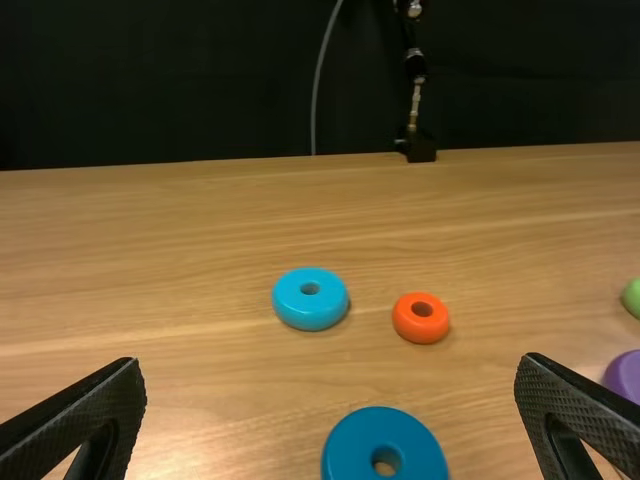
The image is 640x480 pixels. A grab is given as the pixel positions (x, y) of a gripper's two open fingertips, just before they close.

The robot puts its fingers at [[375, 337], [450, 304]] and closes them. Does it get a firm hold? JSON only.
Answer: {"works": true}

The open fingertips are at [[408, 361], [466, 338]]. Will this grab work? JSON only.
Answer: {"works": false, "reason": "slips"}

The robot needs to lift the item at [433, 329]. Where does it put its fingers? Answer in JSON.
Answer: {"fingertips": [[378, 314], [461, 335]]}

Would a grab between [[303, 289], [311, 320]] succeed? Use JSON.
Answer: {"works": false, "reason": "too_narrow"}

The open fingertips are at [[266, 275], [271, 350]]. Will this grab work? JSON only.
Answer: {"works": false, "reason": "slips"}

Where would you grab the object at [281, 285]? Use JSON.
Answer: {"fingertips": [[260, 304], [359, 304]]}

